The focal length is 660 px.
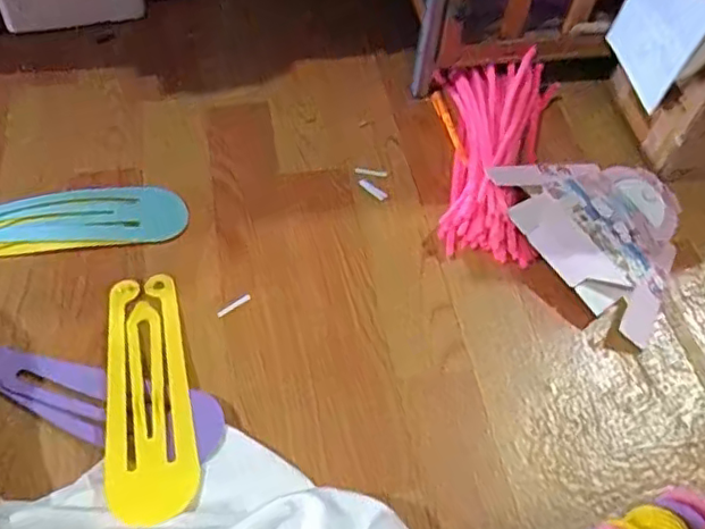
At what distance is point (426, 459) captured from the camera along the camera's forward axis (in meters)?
0.635

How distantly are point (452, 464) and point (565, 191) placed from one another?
34.5 centimetres

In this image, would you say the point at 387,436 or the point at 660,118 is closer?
the point at 387,436

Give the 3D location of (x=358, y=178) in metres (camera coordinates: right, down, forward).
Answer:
(0.007, -0.105, 0.810)

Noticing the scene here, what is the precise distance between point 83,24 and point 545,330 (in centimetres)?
76.2

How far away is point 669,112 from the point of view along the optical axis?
81.1 cm

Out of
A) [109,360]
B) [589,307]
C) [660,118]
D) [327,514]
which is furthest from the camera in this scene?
[660,118]

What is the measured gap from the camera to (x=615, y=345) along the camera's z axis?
704 millimetres

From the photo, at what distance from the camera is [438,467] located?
2.069ft

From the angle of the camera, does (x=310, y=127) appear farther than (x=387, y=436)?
Yes

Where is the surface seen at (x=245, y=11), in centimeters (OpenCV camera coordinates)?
(-16.5, -39.2, 102.4)

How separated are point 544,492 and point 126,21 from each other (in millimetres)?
841

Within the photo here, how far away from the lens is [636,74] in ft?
2.639

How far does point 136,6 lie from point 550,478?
32.60 inches

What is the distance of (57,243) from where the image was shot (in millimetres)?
724

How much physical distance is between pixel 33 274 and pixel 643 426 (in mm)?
651

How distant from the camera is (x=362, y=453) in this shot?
25.00 inches

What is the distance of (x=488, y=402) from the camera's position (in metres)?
0.659

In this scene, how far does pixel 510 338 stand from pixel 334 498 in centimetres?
29.5

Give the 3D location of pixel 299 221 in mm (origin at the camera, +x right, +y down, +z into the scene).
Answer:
(-63, -50, 776)

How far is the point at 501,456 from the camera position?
62.9cm

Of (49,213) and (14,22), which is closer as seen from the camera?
(49,213)

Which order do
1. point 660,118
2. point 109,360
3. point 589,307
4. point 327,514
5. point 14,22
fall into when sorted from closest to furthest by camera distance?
point 327,514
point 109,360
point 589,307
point 660,118
point 14,22
